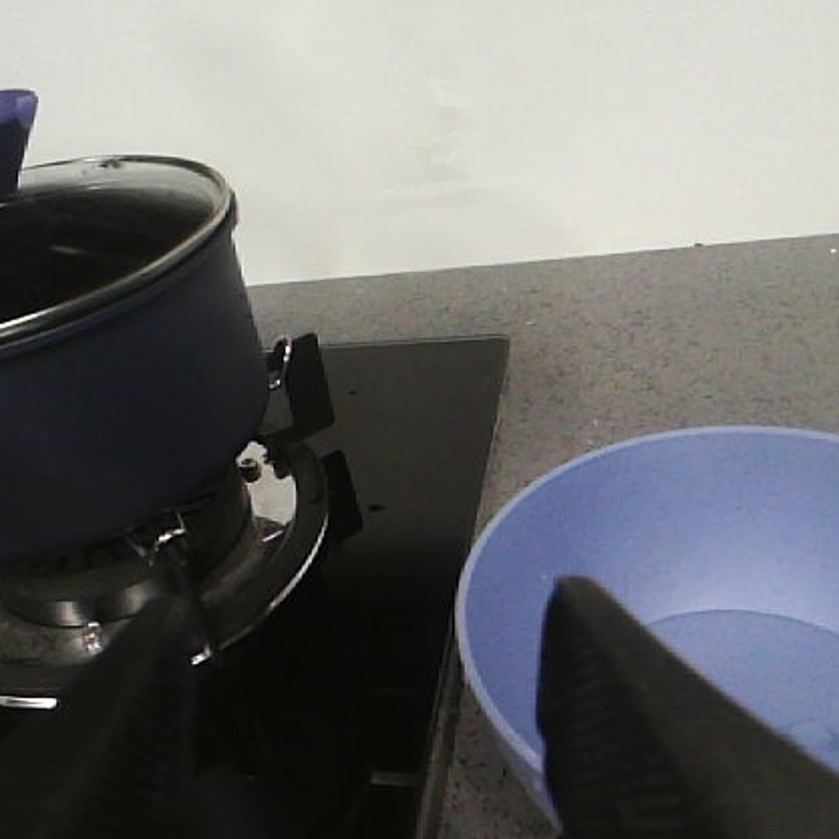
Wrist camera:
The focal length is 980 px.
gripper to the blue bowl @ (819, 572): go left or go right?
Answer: right
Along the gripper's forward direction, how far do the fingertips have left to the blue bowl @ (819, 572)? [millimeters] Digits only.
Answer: 173
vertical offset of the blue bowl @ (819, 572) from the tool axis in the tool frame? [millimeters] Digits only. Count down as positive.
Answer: 93
